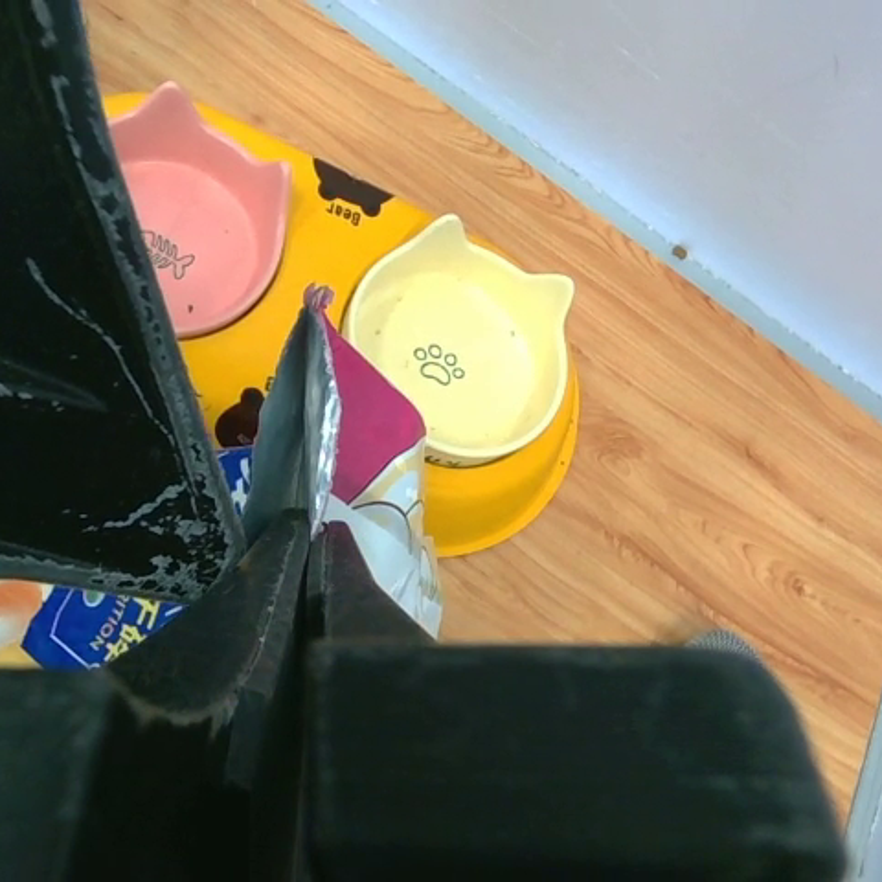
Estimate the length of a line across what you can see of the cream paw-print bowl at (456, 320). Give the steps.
Physical size ≈ 12.7 cm
Edge pixels: (411, 239), (541, 431)
Size in pixels = √((541 - 411)² + (431 - 239)²) = 232 px
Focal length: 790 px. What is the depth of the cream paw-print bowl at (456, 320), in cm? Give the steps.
Depth = focal length · physical size / size in pixels = 790 · 12.7 / 232 = 43.2 cm
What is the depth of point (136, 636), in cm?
24.6
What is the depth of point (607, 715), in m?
0.032
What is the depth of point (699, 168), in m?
0.518
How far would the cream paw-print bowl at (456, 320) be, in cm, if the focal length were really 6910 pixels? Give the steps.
Depth = focal length · physical size / size in pixels = 6910 · 12.7 / 232 = 378.3 cm
